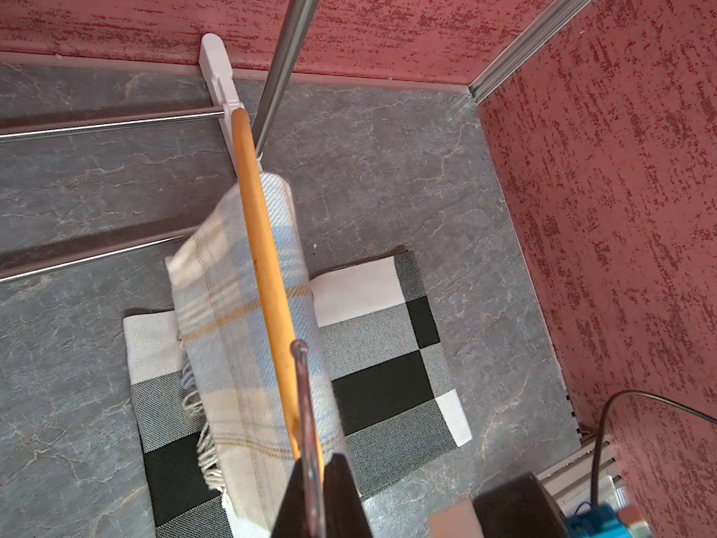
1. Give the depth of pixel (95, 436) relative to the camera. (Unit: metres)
0.374 m
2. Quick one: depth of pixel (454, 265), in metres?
0.684 m
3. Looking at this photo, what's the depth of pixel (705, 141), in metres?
0.579 m
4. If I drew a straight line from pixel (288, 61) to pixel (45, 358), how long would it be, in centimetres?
40.3 cm
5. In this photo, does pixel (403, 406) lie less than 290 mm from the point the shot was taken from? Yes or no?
no
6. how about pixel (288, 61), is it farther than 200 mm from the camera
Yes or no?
yes
